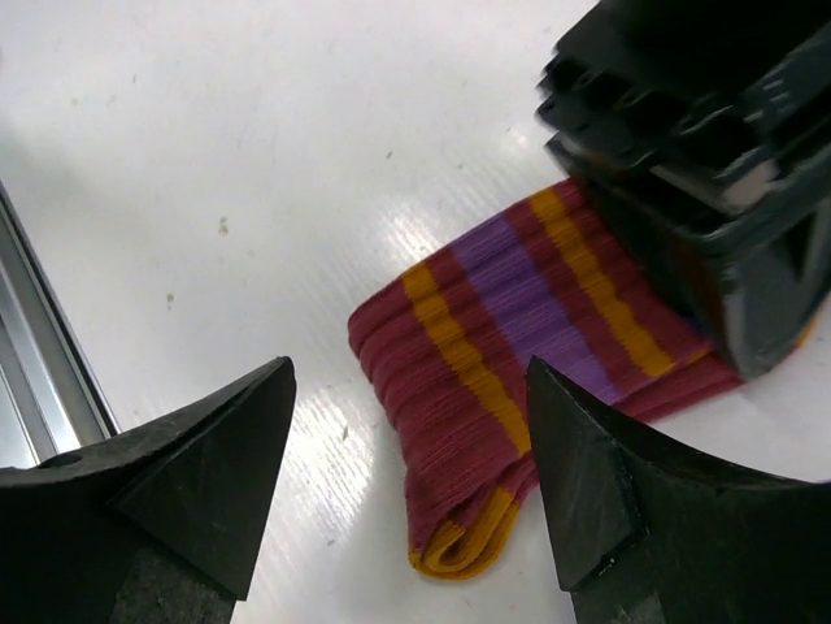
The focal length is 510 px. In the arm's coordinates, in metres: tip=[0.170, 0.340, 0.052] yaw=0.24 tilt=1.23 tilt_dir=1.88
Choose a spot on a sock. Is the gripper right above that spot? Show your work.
Sock: pixel (540, 282)
Where the gripper would land: (422, 387)
Gap right in the image ≈ 0.042 m
Gap up in the image ≈ 0.035 m
Image right, in the arm's axes = (cos(yaw), sin(yaw)) = (cos(0.24), sin(0.24)) = (0.971, 0.238)
Image up, in the arm's axes = (-sin(yaw), cos(yaw)) = (-0.238, 0.971)
Move = gap right * image right + gap up * image up = 0.042 * (0.971, 0.238) + 0.035 * (-0.238, 0.971) = (0.032, 0.044) m
Goal = tip + move = (0.170, 0.340) + (0.032, 0.044) = (0.202, 0.384) m
Length of the move = sqrt(0.032^2 + 0.044^2) = 0.054 m
Lined up (within 0.02 m)? 0.054 >= 0.02, so no
